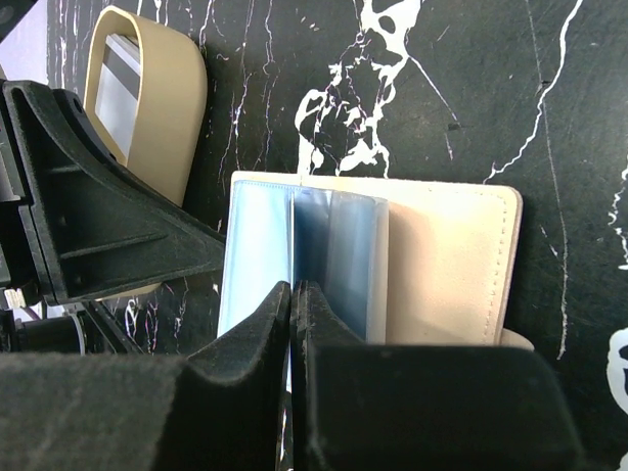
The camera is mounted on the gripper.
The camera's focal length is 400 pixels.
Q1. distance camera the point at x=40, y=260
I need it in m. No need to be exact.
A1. 0.18 metres

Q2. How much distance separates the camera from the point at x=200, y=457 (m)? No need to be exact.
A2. 0.03 metres

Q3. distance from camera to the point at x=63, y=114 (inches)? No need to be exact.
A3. 8 inches

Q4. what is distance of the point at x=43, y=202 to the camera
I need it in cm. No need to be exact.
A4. 17 centimetres

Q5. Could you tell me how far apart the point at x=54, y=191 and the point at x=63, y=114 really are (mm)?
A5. 41 millimetres

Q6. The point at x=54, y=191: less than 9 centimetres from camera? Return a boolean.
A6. false

